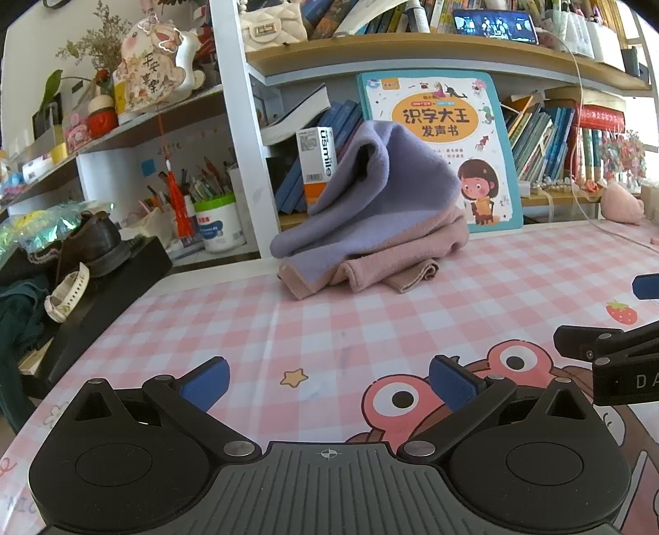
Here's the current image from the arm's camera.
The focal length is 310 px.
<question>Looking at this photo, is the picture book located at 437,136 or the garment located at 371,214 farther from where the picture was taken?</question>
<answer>picture book</answer>
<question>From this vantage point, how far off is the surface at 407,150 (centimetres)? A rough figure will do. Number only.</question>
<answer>33</answer>
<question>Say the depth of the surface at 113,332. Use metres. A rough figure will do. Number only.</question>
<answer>0.32</answer>
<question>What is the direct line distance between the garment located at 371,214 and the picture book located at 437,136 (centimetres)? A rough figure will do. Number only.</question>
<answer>20</answer>
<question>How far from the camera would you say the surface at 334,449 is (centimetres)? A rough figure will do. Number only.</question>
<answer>6</answer>
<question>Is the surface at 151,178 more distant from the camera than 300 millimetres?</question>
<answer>yes</answer>
